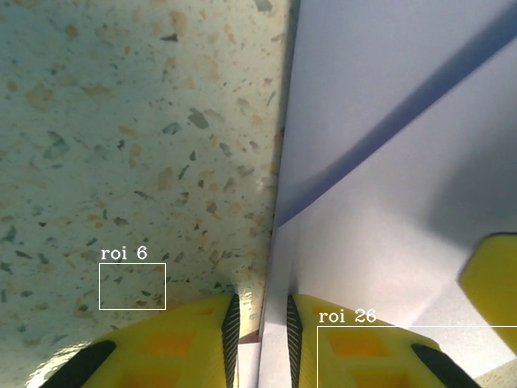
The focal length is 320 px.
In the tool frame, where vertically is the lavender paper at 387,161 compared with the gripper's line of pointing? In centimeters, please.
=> up 4.0
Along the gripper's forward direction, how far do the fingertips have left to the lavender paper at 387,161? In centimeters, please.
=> 1.7
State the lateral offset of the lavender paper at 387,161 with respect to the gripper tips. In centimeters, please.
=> right 3.5
